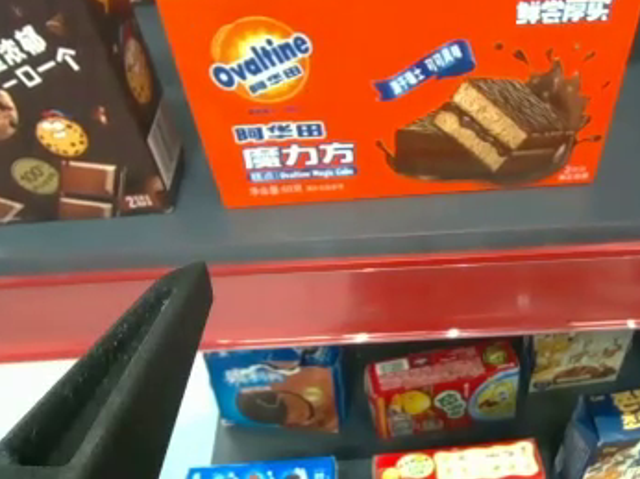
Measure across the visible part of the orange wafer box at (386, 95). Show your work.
Real size ≈ 16.3 cm
Endpoints: (187, 95), (615, 95)
Size in pixels = 615 − 187 = 428 px
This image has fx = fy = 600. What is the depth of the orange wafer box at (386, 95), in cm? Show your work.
Depth = focal length × real size ÷ size in pixels = 600 × 16.3 ÷ 428 = 22.9 cm
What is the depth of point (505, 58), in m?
0.218
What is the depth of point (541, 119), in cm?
23.9
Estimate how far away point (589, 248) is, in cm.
24.3
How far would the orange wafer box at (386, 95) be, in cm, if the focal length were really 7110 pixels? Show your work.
Depth = focal length × real size ÷ size in pixels = 7110 × 16.3 ÷ 428 = 270.8 cm
